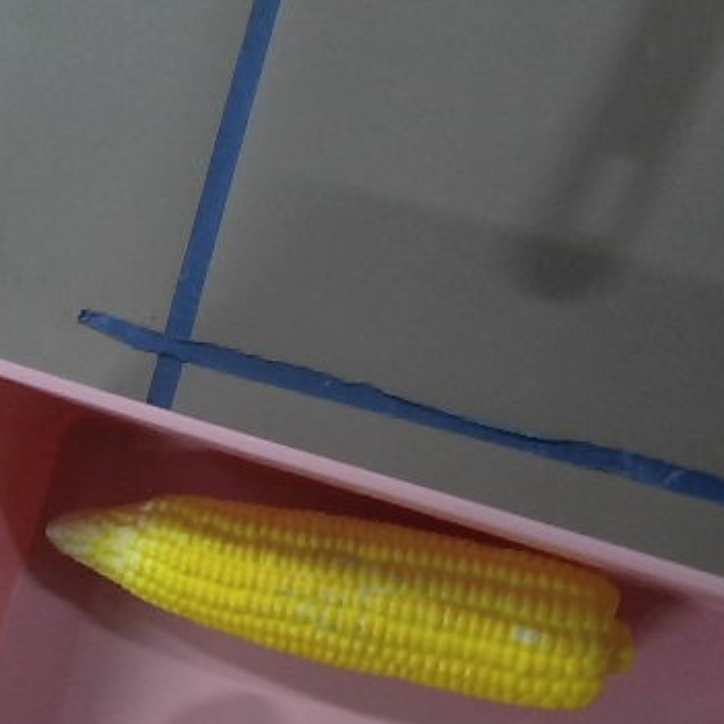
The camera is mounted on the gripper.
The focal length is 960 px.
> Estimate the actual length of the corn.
~7.4in
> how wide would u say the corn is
~1.8in
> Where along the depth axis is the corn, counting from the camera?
~11.2in
